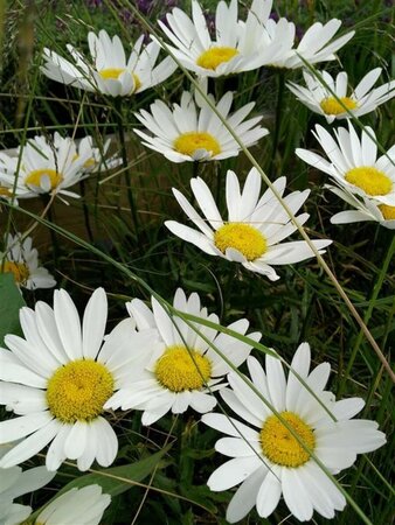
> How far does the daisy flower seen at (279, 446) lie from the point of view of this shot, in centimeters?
approx. 43.9cm
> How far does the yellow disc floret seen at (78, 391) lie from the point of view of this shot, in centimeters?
approx. 44.5cm
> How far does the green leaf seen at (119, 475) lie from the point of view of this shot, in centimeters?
approx. 43.8cm
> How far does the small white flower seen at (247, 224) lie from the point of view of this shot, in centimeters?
approx. 51.3cm
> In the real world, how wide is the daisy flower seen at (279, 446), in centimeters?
approx. 6.3cm
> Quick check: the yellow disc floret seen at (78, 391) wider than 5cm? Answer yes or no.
no
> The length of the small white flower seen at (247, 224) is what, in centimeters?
approx. 6.5cm
